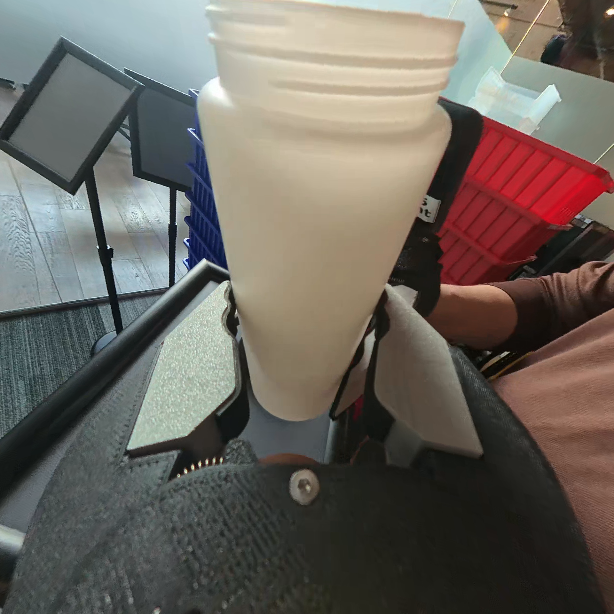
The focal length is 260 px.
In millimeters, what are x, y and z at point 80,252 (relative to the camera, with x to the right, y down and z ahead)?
(-1382, -335, 1573)

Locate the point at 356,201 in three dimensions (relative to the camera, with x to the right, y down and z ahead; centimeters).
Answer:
(1.3, -2.7, 6.7)

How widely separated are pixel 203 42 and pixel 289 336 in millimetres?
1315

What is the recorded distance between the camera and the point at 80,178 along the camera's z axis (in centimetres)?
60.8

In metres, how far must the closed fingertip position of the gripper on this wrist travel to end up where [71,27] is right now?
1.212

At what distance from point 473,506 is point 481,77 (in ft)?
9.190

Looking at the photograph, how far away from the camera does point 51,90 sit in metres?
0.623

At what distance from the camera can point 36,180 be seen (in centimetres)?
188.6

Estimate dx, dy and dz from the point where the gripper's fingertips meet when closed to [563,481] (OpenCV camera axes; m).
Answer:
(0.184, 0.139, 0.032)

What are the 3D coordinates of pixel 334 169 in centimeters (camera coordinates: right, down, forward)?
(0.6, -3.3, 6.2)

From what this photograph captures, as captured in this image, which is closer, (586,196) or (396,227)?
(396,227)

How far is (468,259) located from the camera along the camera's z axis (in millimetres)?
578

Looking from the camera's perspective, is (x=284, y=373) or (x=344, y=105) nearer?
(x=344, y=105)

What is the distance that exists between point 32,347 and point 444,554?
64.88 inches

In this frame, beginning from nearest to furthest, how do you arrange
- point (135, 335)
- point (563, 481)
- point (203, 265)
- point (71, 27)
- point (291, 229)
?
1. point (291, 229)
2. point (563, 481)
3. point (135, 335)
4. point (203, 265)
5. point (71, 27)

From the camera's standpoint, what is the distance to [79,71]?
0.622 metres

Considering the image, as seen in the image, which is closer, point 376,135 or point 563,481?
point 376,135

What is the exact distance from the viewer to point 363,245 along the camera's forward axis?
79 millimetres

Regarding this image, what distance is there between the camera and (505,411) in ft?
0.223

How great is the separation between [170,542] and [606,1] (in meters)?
6.271

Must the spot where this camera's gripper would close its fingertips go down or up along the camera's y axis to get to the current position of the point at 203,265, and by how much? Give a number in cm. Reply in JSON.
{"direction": "up", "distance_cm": 4.0}

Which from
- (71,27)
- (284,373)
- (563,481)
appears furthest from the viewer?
(71,27)

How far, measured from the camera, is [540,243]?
580 mm

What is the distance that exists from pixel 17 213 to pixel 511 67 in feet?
11.743

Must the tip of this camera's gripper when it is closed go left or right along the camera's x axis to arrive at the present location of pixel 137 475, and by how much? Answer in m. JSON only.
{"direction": "left", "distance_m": 0.036}

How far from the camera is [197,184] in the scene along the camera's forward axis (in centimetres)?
79.9

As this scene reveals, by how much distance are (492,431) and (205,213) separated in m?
0.874
